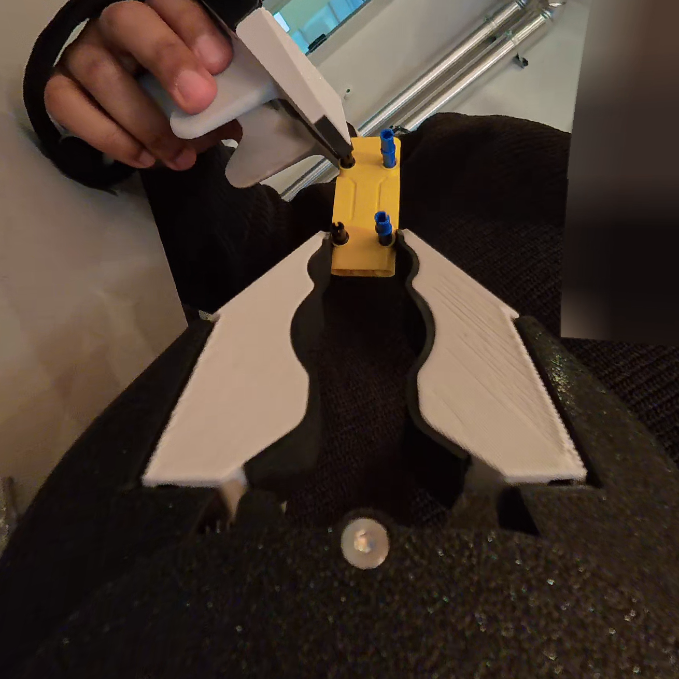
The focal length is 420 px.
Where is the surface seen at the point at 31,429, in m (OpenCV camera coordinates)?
(-0.091, 0.025, 0.138)

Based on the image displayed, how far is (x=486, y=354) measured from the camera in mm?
85

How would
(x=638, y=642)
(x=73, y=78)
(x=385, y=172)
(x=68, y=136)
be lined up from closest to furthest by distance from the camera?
(x=638, y=642)
(x=385, y=172)
(x=73, y=78)
(x=68, y=136)

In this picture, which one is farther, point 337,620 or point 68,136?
point 68,136

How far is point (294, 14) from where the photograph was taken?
3850 mm

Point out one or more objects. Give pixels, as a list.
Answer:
- yellow beam (367, 205)

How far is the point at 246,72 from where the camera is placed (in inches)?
5.99

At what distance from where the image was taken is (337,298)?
0.32m

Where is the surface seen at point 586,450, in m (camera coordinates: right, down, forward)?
(0.040, 0.017, 0.068)

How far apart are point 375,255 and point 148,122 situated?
13.4 cm

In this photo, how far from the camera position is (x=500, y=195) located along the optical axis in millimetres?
278

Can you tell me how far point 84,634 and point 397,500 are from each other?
0.603 ft

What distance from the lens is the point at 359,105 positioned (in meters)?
2.92

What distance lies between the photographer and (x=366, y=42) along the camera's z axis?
2572 millimetres

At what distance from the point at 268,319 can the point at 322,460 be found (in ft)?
0.50

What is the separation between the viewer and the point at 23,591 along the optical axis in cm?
5.9

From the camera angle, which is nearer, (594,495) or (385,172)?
(594,495)

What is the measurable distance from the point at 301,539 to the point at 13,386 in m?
0.13
